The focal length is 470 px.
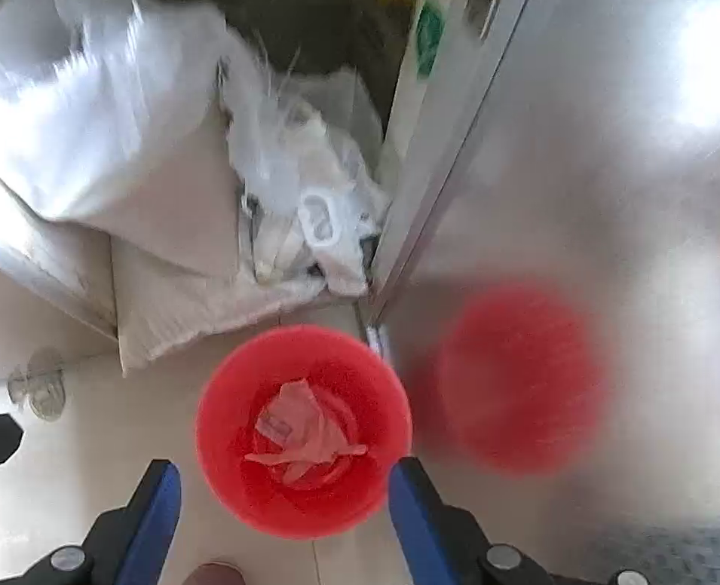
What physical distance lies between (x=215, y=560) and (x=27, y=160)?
0.589 meters

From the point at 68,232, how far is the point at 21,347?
0.200 m

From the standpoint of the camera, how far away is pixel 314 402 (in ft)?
2.021

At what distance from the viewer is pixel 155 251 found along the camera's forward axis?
461 millimetres

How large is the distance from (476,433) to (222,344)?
454mm

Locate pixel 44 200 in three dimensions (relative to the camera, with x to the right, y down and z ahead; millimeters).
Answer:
(-246, -82, 299)

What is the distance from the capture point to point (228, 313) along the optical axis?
0.556 metres

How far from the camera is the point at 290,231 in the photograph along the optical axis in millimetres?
508

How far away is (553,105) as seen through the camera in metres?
0.159

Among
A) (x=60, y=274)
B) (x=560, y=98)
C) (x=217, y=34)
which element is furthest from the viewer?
(x=60, y=274)

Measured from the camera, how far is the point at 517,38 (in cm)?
16.3

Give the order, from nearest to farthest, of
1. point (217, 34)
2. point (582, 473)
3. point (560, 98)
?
point (560, 98) < point (582, 473) < point (217, 34)

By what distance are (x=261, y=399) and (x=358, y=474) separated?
16.7 centimetres

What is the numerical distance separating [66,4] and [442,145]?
10.74 inches

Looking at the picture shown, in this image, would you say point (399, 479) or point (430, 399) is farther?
point (430, 399)

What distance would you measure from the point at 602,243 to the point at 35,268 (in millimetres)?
425

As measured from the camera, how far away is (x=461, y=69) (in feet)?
0.699

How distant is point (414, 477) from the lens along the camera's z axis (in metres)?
0.102

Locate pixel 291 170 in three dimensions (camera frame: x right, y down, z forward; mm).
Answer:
(-60, -112, 408)

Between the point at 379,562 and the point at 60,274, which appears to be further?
the point at 379,562

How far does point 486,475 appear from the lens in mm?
315

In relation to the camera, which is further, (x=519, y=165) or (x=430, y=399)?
(x=430, y=399)

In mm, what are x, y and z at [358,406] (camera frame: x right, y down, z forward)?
(0, 147, 584)
